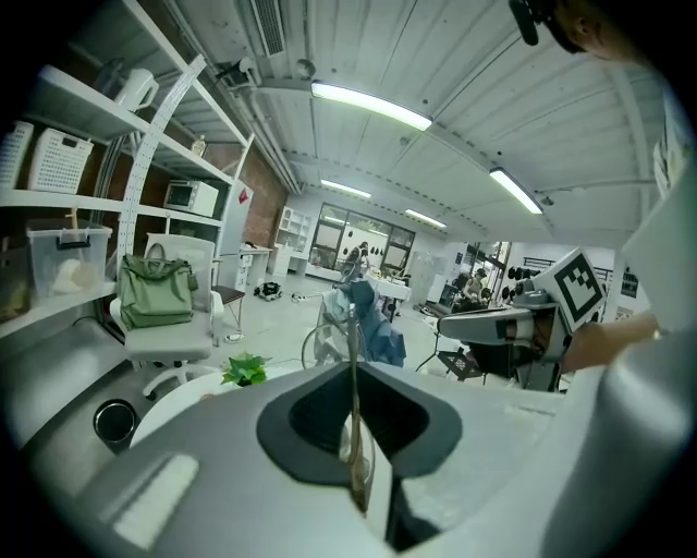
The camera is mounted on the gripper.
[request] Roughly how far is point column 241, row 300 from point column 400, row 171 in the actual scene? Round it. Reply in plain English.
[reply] Roughly 3.2 metres.
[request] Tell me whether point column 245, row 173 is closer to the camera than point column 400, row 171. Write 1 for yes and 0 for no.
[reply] 1
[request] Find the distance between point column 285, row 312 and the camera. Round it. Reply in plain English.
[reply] The depth is 2.2 metres.
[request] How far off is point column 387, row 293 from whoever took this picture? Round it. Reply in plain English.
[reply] Somewhere near 2.7 metres.
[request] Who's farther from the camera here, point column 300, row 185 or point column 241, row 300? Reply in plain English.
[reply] Point column 300, row 185, I'd say.
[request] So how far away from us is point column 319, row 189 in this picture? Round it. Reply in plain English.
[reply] Point column 319, row 189 sits about 4.0 metres away.
